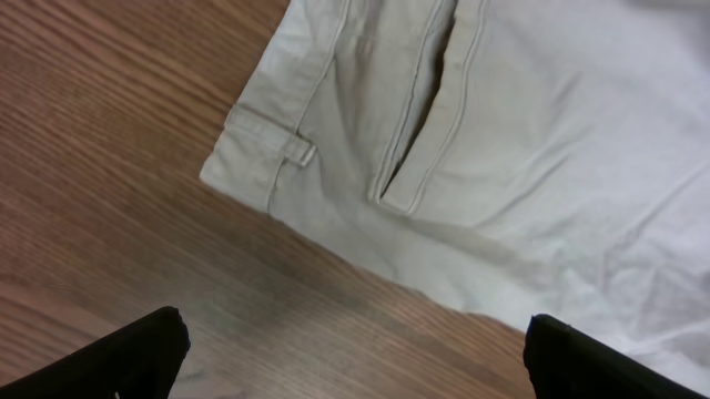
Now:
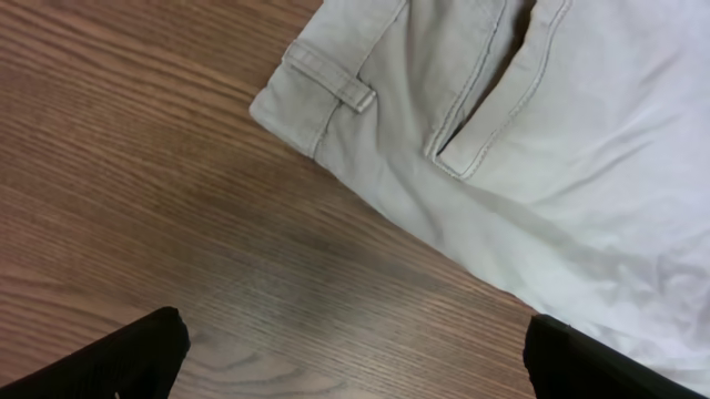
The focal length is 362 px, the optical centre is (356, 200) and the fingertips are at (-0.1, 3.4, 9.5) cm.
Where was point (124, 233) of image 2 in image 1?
[85, 228]
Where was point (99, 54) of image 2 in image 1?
[97, 47]
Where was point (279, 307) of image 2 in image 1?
[235, 326]
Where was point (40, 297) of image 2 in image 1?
out of view
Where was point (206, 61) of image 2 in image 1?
[207, 75]
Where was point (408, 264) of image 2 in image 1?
[369, 299]
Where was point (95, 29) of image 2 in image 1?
[99, 22]
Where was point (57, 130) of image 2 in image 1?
[35, 113]
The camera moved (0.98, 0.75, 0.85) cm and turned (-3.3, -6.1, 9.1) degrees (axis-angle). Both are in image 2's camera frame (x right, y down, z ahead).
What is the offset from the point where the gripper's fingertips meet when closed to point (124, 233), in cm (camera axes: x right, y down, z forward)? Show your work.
In image 1: (85, 228)
Lens distortion: small
Without the rotation = (85, 228) rotated by (3.3, 6.1, -9.1) degrees = (148, 242)
Parallax in x = 148 − 124 = 24 px
Pixels from centre = 148 − 356 = -208 px
Depth = (focal length × move right − pixels from centre × move ahead) ÷ parallax = (362 × 0.98 − (-208) × 0.85) ÷ 24 = (354.76 − (-176.8)) ÷ 24 = 531.56 ÷ 24 = 22.1 cm
Right of the camera ≈ -14.3 cm
Down from the camera ≈ 2.0 cm
Offset = (right, down, depth) − fingertips = (-14.3, 2.0, 22.1) − (-0.1, 3.4, 9.5) = (-14.2, -1.4, 12.6) cm
Between the fingers? no
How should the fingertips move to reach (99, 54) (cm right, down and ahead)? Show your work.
In image 1: (97, 47)
Lens distortion: small
Without the rotation = (97, 47) rotated by (3.3, 6.1, -9.1) degrees = (126, 72)
Parallax in x = 126 − 99 = 27 px
Pixels from centre = 126 − 356 = -230 px
Depth = (focal length × move right − pixels from centre × move ahead) ÷ parallax = (362 × 0.98 − (-230) × 0.85) ÷ 27 = (354.76 − (-195.5)) ÷ 27 = 550.26 ÷ 27 = 20.4 cm
Right of the camera ≈ -14.8 cm
Down from the camera ≈ -8.4 cm
Offset = (right, down, depth) − fingertips = (-14.8, -8.4, 20.4) − (-0.1, 3.4, 9.5) = (-14.7, -11.8, 10.9) cm
Between the fingers? no
